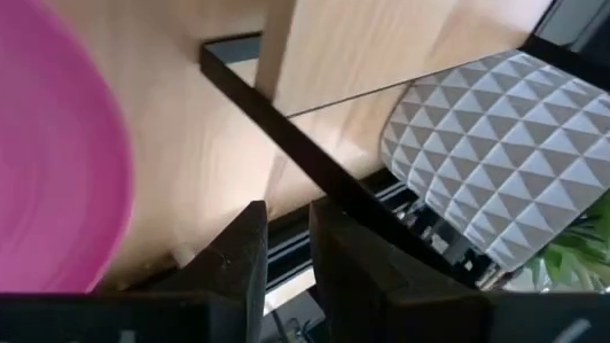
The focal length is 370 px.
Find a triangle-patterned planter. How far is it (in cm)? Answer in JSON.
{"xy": [500, 160], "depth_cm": 23.5}
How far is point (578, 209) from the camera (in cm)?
20.8
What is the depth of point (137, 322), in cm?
3.5
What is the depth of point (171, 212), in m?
0.201
